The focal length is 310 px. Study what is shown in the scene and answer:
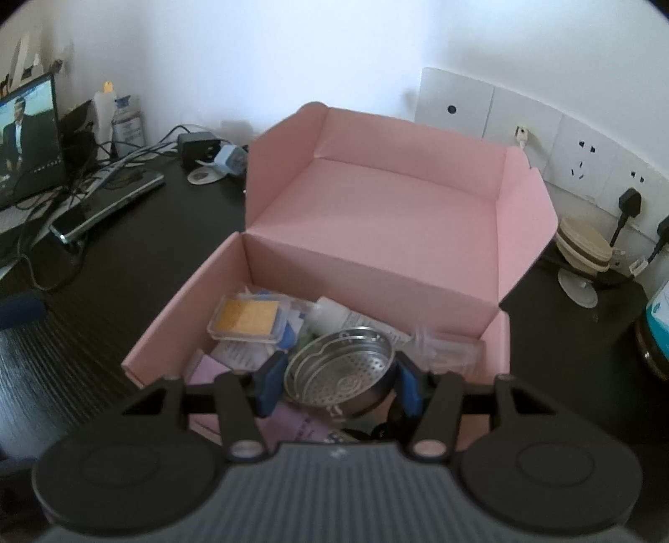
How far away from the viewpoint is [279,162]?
204 millimetres

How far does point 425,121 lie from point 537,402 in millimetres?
343

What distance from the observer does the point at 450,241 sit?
192 mm

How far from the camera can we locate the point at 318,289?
7.92 inches

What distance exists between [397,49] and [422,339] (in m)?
0.326

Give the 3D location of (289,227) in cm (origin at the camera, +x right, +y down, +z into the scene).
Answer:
(-3.0, -3.7, 19.7)

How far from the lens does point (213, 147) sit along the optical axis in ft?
1.291

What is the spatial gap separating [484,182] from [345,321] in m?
0.166

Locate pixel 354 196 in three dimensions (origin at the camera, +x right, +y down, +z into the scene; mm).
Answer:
(13, -64, 220)

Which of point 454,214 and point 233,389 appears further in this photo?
point 454,214

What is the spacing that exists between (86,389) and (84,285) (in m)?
0.120

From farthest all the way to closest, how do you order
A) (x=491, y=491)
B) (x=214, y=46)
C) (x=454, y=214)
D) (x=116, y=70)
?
(x=116, y=70)
(x=214, y=46)
(x=454, y=214)
(x=491, y=491)

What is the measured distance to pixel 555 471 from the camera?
4.1 centimetres

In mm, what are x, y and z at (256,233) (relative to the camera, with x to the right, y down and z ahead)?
(-51, -33, 193)

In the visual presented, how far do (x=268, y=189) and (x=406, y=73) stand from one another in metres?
0.242

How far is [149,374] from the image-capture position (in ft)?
0.435

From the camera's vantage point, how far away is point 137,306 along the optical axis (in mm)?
218

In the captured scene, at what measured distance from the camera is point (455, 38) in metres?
0.243

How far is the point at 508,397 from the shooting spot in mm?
71

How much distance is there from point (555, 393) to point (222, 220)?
1.133 feet

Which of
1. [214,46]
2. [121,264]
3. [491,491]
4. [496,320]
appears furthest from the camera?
[214,46]

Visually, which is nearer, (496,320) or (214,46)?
(496,320)

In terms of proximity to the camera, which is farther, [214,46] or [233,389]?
[214,46]
